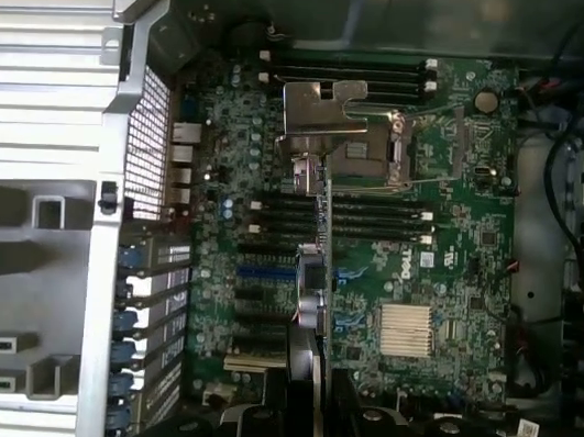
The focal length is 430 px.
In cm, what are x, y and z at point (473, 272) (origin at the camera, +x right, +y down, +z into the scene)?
(15.8, 4.8, 38.3)

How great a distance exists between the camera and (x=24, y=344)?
0.39 m

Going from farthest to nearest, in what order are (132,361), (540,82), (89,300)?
(540,82) > (132,361) > (89,300)

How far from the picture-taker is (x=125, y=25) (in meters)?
0.26

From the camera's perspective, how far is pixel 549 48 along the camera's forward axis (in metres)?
0.37

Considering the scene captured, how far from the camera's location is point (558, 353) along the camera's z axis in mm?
376

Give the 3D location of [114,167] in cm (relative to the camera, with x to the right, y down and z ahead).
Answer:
(-10.0, -2.9, 24.1)

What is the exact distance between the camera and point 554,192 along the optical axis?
15.11 inches

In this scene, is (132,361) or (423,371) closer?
(132,361)

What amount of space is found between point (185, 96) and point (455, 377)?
347 millimetres

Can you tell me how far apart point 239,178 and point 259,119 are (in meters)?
0.06

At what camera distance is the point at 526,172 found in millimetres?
386

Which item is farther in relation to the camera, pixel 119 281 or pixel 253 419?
pixel 119 281

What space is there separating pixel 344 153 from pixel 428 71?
99 millimetres

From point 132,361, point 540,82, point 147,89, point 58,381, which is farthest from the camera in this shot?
point 540,82

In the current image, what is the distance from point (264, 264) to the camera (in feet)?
1.27

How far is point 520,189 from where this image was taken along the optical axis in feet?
1.26

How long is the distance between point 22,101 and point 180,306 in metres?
0.27

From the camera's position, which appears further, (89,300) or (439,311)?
(439,311)

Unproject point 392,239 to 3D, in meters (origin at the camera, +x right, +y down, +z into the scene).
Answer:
(0.088, 0.019, 0.384)

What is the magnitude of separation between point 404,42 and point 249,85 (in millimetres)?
140

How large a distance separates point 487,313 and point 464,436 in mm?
314

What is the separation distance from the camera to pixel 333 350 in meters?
0.38
